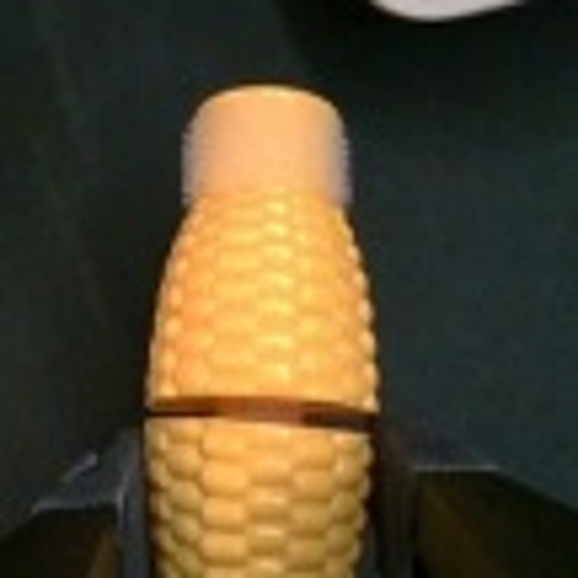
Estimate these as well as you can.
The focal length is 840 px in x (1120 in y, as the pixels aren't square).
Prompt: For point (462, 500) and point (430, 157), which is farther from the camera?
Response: point (430, 157)

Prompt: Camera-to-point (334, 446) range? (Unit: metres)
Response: 0.125

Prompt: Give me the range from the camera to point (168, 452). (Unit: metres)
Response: 0.125

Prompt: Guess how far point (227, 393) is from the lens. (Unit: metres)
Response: 0.122

